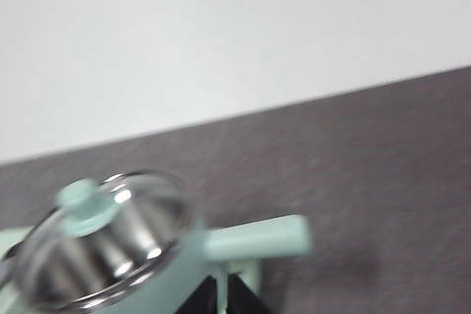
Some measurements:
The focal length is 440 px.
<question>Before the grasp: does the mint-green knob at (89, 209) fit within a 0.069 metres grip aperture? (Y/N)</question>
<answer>Y</answer>
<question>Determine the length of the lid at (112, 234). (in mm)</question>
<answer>~149 millimetres</answer>
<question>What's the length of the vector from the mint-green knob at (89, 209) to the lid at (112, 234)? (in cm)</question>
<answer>~2.6 centimetres</answer>
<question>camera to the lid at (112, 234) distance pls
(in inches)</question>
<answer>~13.3 inches</answer>
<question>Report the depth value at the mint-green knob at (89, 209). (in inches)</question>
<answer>~13.3 inches</answer>
